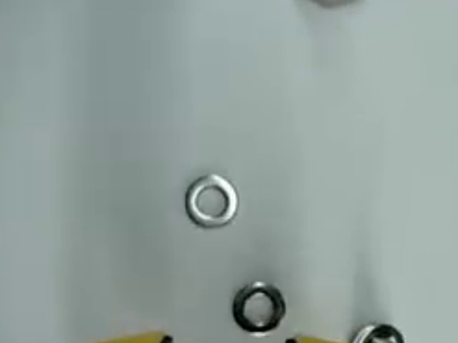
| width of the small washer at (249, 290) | 0.7 in. |
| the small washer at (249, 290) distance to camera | 5.4 in. |
